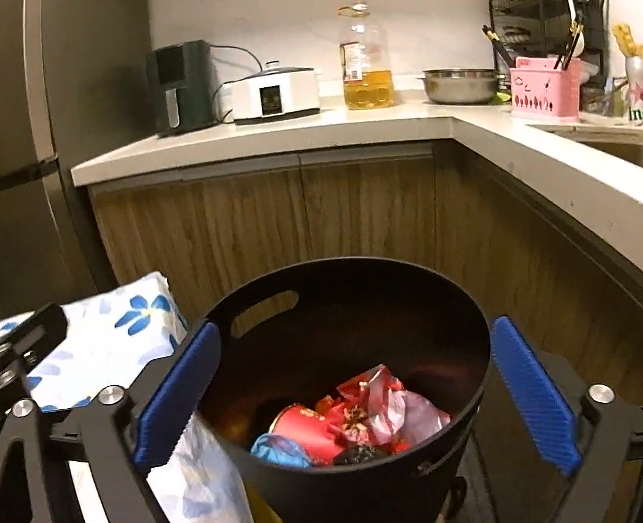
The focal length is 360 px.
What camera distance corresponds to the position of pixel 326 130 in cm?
70.7

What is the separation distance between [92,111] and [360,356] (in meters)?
1.022

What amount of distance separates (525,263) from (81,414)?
1.731ft

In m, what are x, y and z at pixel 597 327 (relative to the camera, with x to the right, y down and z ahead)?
(0.273, 0.076, 0.278)

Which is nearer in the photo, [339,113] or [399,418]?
[399,418]

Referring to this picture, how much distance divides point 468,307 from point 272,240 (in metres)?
0.638

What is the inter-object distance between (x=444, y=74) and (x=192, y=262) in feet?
2.966

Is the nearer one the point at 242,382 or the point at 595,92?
the point at 242,382

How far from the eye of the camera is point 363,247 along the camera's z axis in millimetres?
845

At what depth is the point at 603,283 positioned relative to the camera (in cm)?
26.6

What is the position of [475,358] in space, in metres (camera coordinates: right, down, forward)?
(0.116, 0.077, 0.250)

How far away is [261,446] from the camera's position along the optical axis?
0.317 m

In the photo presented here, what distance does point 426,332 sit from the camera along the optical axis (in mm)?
328

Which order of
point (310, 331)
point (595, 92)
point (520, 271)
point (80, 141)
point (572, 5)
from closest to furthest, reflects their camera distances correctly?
1. point (310, 331)
2. point (520, 271)
3. point (572, 5)
4. point (595, 92)
5. point (80, 141)

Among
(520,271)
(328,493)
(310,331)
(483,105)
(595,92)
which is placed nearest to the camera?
(328,493)

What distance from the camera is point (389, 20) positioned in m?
1.036

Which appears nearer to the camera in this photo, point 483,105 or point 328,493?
point 328,493

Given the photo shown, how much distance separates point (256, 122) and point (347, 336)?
29.93 inches

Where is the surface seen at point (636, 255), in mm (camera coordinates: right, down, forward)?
(226, 3, 185)

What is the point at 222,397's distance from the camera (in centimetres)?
29.4

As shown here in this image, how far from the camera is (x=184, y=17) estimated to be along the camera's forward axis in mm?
1064

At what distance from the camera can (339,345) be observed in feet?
1.260

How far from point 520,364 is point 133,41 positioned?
142.1 cm
